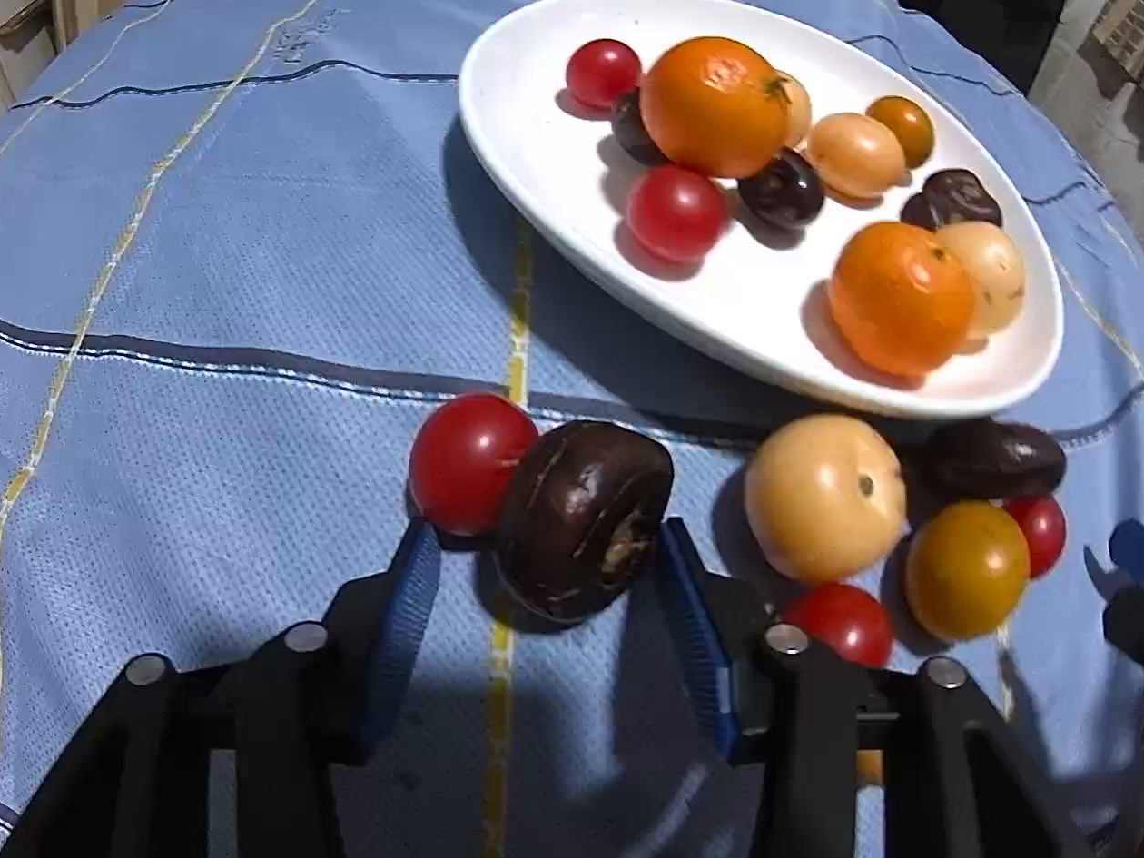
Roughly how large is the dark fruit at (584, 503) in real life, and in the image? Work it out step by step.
Real span ~ 4.0 cm
Edges: (544, 616), (613, 424)
Apparent span = sqrt((613 - 544)**2 + (616 - 424)**2) = 204 px
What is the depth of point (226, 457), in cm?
13.2
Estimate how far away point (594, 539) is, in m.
0.098
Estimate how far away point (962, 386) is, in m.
0.139
